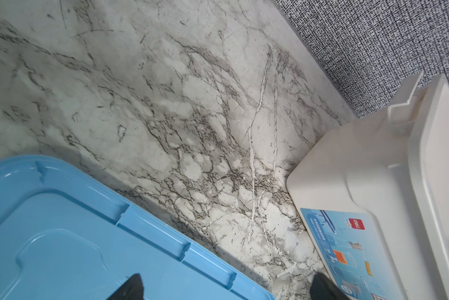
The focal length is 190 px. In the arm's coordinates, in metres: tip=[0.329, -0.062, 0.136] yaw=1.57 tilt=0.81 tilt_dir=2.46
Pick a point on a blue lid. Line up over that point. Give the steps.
Blue lid: pixel (63, 251)
Where the gripper would land: (158, 243)
Gap right in the image ≈ -0.075 m
Gap up in the image ≈ 0.001 m
Image right, in the arm's axes = (cos(yaw), sin(yaw)) = (cos(1.57), sin(1.57)) = (0.001, 1.000)
Image up, in the arm's axes = (-sin(yaw), cos(yaw)) = (-1.000, 0.001)
Move = gap right · image right + gap up · image up = -0.075 · (0.001, 1.000) + 0.001 · (-1.000, 0.001) = (-0.001, -0.075) m
New position = tip + move = (0.329, -0.062) + (-0.001, -0.075) = (0.328, -0.137) m
Distance to move = √((-0.001)² + (-0.075)²) = 0.075 m
Lined up before the move (within 0.02 m)? 0.075 ≥ 0.02, so no
